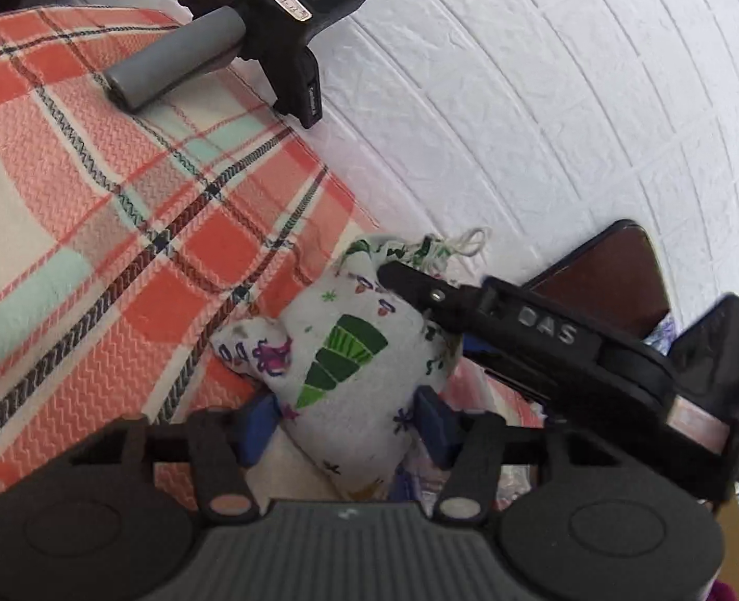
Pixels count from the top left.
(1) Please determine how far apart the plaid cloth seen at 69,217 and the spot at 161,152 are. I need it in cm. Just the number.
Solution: 7.1
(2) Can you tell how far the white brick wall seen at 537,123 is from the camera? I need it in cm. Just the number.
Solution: 32.7
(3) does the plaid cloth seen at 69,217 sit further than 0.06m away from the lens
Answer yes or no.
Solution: yes
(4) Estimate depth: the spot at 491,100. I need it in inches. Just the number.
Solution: 12.7
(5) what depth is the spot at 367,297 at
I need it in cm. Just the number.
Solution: 15.5
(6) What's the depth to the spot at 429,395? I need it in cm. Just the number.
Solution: 13.6
